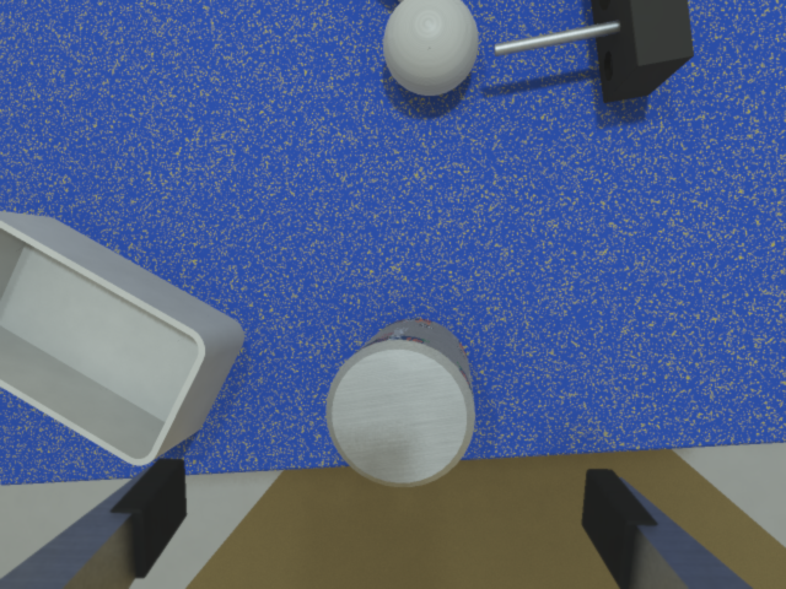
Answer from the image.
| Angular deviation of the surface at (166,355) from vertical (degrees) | 90 |
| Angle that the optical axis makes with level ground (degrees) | 82 |
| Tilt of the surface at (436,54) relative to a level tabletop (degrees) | 34 |
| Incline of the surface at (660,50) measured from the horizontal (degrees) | 0 |
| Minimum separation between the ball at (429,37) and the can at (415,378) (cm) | 14.2 |
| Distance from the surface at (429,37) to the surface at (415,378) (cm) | 18.9 |
